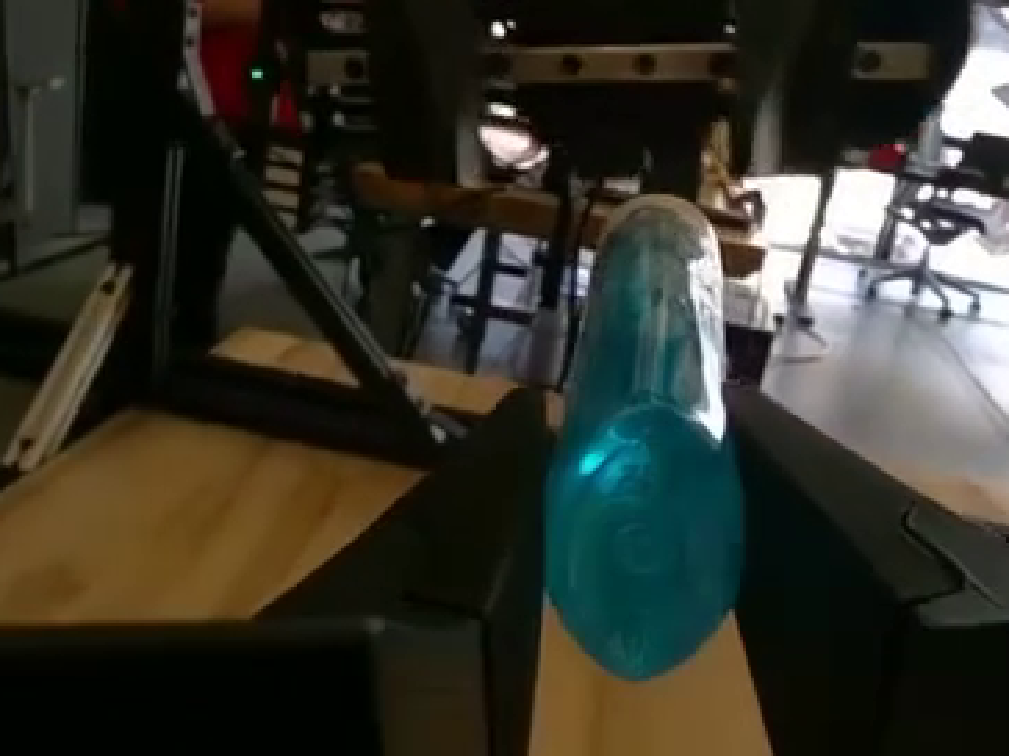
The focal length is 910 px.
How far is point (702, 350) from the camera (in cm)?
10.5
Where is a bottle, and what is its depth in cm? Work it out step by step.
Position in the image: (647, 483)
Opposite edges: (561, 438), (724, 438)
Span in the image = 724 - 561 = 163 px
Real span ≈ 1.6 cm
Depth = focal length × real span / span in the image = 910 × 1.6 / 163 = 8.9 cm
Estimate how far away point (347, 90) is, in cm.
25.8
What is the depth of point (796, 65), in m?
0.227
